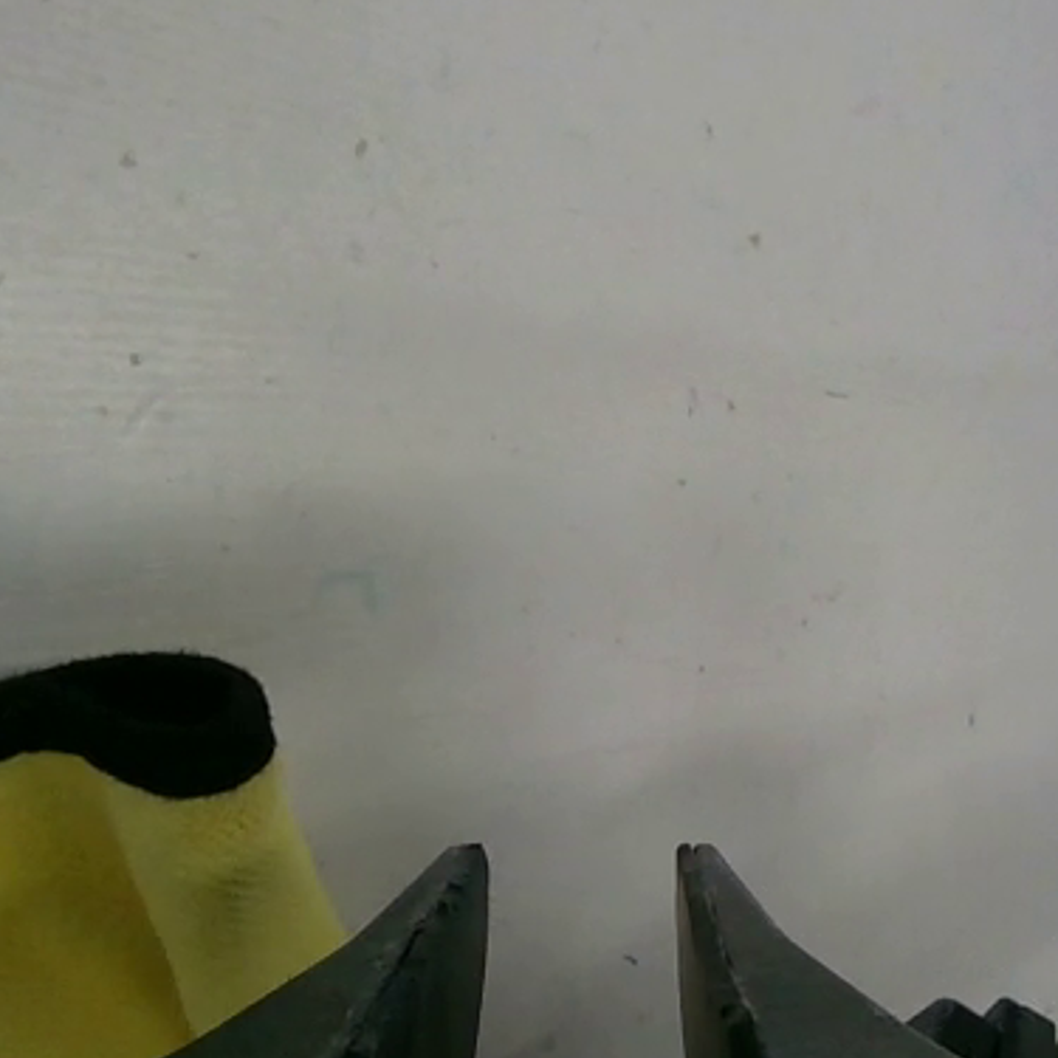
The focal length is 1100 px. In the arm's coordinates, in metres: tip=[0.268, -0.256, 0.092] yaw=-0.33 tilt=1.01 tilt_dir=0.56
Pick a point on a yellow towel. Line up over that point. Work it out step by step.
Yellow towel: at (1, 898)
Spot straight below the gripper: (285, 765)
Offset right in the image ≈ -0.049 m
Offset up in the image ≈ -0.014 m
Image right, in the arm's axes = (cos(yaw), sin(yaw)) = (cos(-0.33), sin(-0.33)) = (0.946, -0.324)
Image up, in the arm's axes = (-sin(yaw), cos(yaw)) = (0.324, 0.946)
Move = offset right × image right + offset up × image up = -0.049 × (0.946, -0.324) + (-0.014) × (0.324, 0.946) = (-0.051, 0.003) m
Target = tip + move = (0.268, -0.256) + (-0.051, 0.003) = (0.217, -0.253) m
Length of the move = √((-0.051)² + 0.003²) = 0.051 m
Lined up before the move (within 0.02 m)? 0.051 ≥ 0.02, so no
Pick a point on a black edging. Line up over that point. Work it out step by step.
Black edging: at (170, 723)
Spot straight below the gripper: (285, 765)
Offset right in the image ≈ -0.029 m
Offset up in the image ≈ 0.013 m
Image right, in the arm's axes = (cos(yaw), sin(yaw)) = (cos(-0.33), sin(-0.33)) = (0.946, -0.324)
Image up, in the arm's axes = (-sin(yaw), cos(yaw)) = (0.324, 0.946)
Move = offset right × image right + offset up × image up = -0.029 × (0.946, -0.324) + 0.013 × (0.324, 0.946) = (-0.023, 0.022) m
Target = tip + move = (0.268, -0.256) + (-0.023, 0.022) = (0.245, -0.234) m
Length of the move = √((-0.023)² + 0.022²) = 0.032 m
Lined up before the move (within 0.02 m)? 0.032 ≥ 0.02, so no
